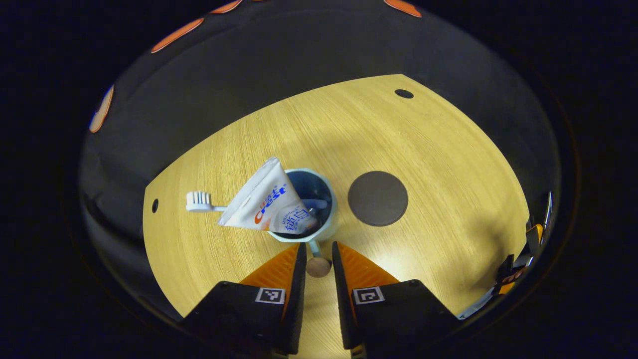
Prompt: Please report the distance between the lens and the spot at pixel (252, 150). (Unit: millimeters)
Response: about 358 mm

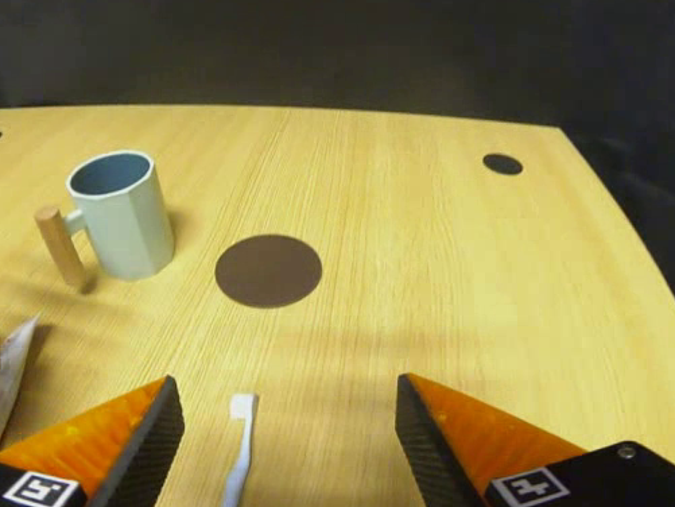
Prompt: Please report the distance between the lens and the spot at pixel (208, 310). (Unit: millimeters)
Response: about 306 mm

